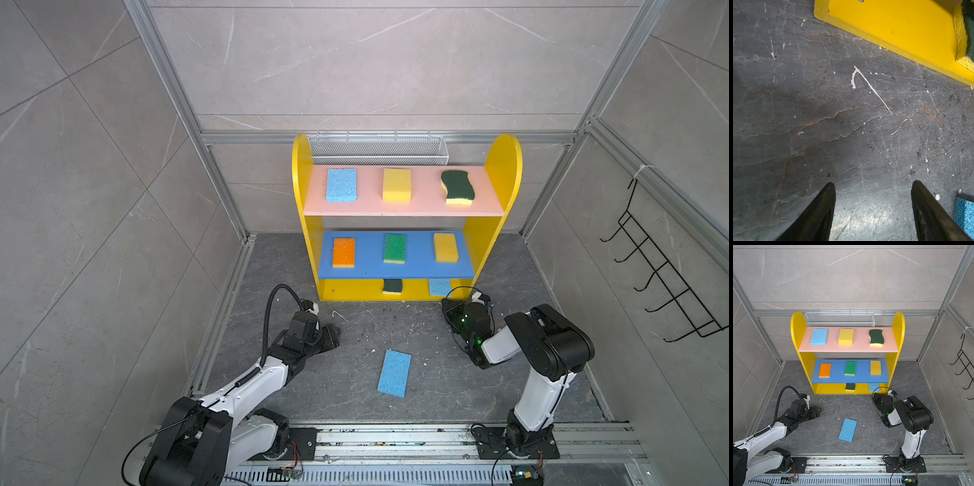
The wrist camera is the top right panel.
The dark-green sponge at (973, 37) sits 266mm from the gripper's fingertips.
